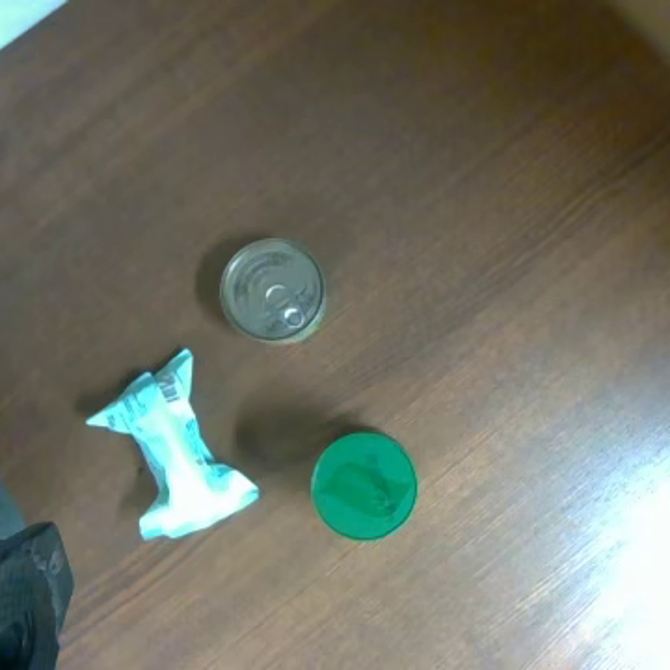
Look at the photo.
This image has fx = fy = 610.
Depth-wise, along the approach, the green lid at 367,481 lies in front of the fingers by 227 mm.
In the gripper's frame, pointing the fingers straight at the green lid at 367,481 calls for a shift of 9 mm left and 165 mm down.
